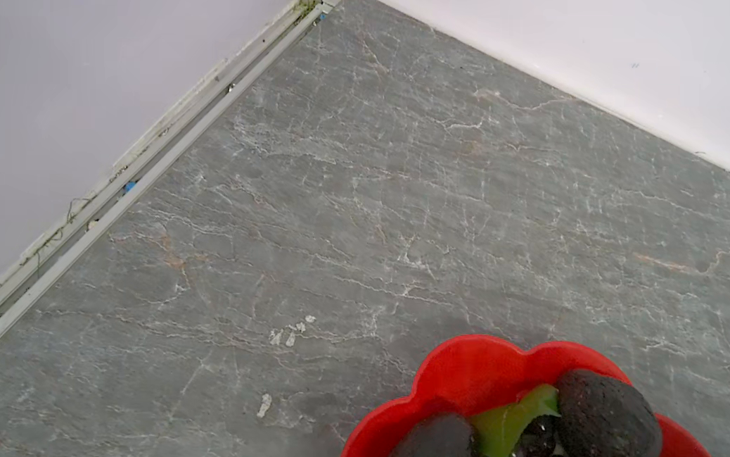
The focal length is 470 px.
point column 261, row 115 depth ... 47.2 cm
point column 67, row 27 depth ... 37.4 cm
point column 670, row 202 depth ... 49.9 cm
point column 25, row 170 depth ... 37.7 cm
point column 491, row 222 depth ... 43.9 cm
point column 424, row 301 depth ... 37.7 cm
